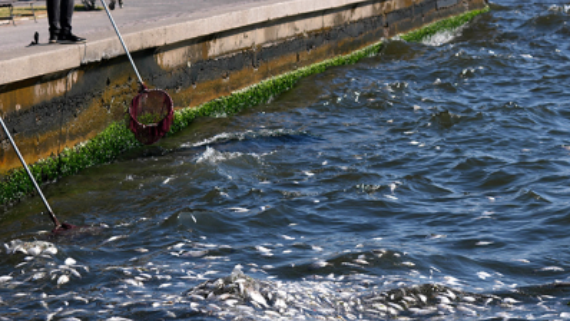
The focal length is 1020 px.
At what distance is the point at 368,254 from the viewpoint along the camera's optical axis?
24.7 ft

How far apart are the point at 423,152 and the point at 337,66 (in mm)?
5658

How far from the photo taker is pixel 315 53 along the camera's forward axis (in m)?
16.1

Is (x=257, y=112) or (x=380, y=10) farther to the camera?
(x=380, y=10)

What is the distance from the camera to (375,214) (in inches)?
347

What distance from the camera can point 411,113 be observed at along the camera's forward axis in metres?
13.2

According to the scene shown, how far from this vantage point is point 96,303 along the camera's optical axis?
6.53m

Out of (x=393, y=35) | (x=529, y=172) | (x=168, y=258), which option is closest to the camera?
(x=168, y=258)

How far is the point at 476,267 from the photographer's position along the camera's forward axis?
7329mm

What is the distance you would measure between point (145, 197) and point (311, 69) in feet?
22.7

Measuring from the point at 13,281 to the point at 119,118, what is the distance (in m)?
4.23

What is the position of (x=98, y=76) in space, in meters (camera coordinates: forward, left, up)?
(10.54, 1.95, 0.87)

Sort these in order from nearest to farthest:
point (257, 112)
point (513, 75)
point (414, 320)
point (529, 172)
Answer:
1. point (414, 320)
2. point (529, 172)
3. point (257, 112)
4. point (513, 75)

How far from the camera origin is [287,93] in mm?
14420

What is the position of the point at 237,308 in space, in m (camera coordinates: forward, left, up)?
(6.35, 0.30, -0.91)

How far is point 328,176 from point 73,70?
274cm

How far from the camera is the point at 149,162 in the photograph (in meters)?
10.4

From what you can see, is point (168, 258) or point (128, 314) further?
point (168, 258)

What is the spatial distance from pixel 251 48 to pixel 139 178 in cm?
468

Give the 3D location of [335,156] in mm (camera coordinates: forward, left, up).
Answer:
(10813, -533, 40)

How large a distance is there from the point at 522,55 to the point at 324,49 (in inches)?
159

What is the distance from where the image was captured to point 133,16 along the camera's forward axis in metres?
15.9
